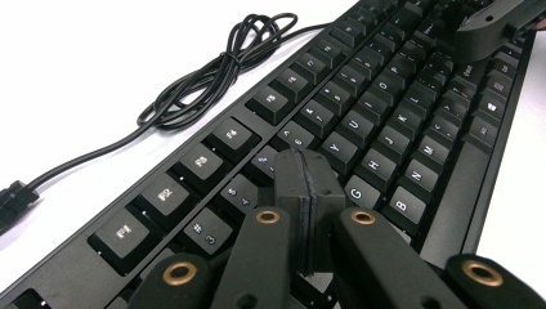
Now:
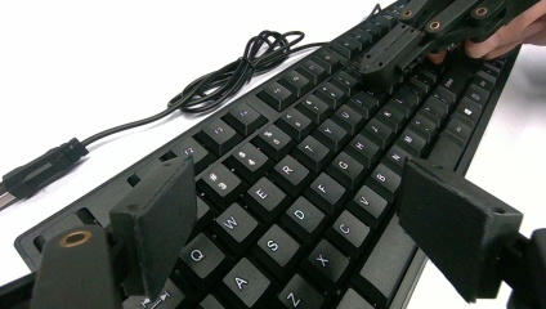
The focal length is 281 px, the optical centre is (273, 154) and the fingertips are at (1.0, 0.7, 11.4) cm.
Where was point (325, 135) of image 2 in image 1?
[331, 154]
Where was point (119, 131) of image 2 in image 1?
[77, 165]
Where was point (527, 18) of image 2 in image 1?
out of view
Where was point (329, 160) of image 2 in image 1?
[339, 186]
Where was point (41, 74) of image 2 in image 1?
out of view
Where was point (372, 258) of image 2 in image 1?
out of view
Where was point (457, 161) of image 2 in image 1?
[484, 173]
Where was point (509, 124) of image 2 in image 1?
[535, 114]
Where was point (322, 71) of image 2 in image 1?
[323, 67]
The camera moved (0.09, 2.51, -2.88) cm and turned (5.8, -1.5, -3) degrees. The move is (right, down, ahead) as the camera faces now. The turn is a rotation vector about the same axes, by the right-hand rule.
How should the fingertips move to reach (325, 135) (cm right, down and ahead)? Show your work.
In image 1: (331, 154)
Lens distortion: small
Corrected for the turn = (331, 154) rotated by (-5.8, 1.5, 3) degrees = (338, 186)
Shift in y = 186 - 135 = 51 px
Pixels from centre = 186 - 154 = 32 px
Depth = (focal length · move down - pixels from centre · move ahead) / shift = (281 · 2.51 - 32 · (-2.88)) / 51 = (705.31 - (-92.16)) / 51 = 797.47 / 51 = 15.6 cm
Right of the camera = (x - centre x) · depth / focal length = (325 - 273) · 15.6 / 281 = 2.9 cm
Down from the camera = (y - centre y) · depth / focal length = (135 - 154) · 15.6 / 281 = -1.1 cm
From the fingertips = (right, down, depth) - fingertips = (2.9, -1.1, 15.6) - (1.0, 0.7, 11.4) = (1.9, -1.8, 4.2) cm
Is that point where the fingertips would close? no
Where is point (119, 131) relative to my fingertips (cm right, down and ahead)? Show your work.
In image 1: (77, 165)
Lens distortion: small
Corrected for the turn = (77, 165) rotated by (-5.8, 1.5, 3) degrees = (85, 183)
Shift in y = 183 - 131 = 52 px
Pixels from centre = 183 - 154 = 29 px
Depth = (focal length · move down - pixels from centre · move ahead) / shift = (281 · 2.51 - 29 · (-2.88)) / 52 = (705.31 - (-83.52)) / 52 = 788.83 / 52 = 15.2 cm
Right of the camera = (x - centre x) · depth / focal length = (119 - 273) · 15.2 / 281 = -8.3 cm
Down from the camera = (y - centre y) · depth / focal length = (131 - 154) · 15.2 / 281 = -1.2 cm
From the fingertips = (right, down, depth) - fingertips = (-8.3, -1.2, 15.2) - (1.0, 0.7, 11.4) = (-9.3, -1.9, 3.8) cm
Is that point where the fingertips would close? no
